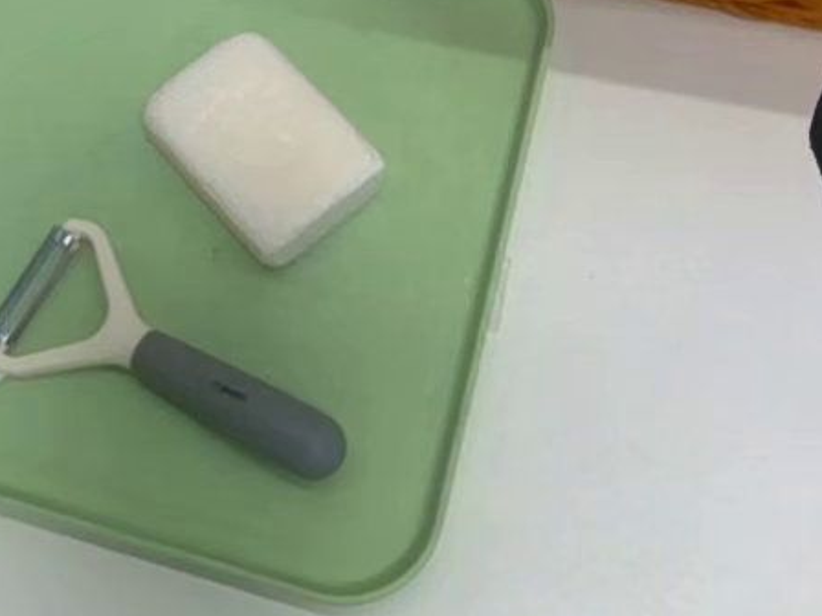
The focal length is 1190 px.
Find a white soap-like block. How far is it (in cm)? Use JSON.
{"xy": [265, 145], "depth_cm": 46.0}
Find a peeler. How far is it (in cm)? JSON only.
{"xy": [232, 402], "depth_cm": 42.3}
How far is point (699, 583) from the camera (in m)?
0.40
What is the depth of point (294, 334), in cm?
45.2
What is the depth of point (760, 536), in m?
0.40
